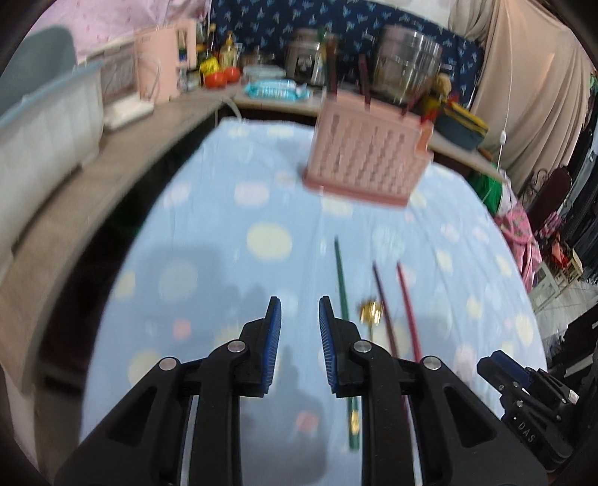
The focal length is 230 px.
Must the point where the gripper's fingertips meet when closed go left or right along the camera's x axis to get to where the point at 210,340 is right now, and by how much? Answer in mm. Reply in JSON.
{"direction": "left", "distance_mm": 80}

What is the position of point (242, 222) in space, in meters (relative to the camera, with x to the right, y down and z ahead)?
(-0.070, -0.024, 0.277)

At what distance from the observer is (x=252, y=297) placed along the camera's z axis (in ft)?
0.719

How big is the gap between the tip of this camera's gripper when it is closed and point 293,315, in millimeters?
91

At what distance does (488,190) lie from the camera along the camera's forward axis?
0.743m

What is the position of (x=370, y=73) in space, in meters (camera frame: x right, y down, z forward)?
(0.284, -0.675, 0.706)

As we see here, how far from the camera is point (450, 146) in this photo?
25.92 inches

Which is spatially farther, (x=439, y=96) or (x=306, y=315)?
(x=439, y=96)

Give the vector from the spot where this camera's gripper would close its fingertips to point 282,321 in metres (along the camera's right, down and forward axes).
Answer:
(-0.016, 0.040, 0.078)

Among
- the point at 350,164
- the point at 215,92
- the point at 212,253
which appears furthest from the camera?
the point at 215,92

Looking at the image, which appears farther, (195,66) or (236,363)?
(195,66)

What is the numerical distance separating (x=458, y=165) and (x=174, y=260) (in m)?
0.989

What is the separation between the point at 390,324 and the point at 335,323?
0.159 metres

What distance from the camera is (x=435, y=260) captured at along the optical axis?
29.3cm

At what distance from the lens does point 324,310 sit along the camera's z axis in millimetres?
108

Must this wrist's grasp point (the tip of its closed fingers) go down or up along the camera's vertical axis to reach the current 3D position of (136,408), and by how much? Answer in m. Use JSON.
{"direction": "down", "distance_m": 0.016}

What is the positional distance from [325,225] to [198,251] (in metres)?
0.161

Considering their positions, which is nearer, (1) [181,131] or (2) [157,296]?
(2) [157,296]

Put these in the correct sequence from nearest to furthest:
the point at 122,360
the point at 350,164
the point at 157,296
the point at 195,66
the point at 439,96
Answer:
the point at 122,360, the point at 157,296, the point at 350,164, the point at 195,66, the point at 439,96

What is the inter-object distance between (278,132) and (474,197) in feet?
1.720

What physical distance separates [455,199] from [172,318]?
0.562m

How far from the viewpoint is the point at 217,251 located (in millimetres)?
245

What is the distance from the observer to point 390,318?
0.742 ft

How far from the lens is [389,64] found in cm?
60.0

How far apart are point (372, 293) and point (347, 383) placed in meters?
0.192

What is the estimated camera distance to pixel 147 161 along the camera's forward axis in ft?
0.915

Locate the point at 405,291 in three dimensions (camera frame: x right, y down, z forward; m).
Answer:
(0.127, 0.059, 0.252)
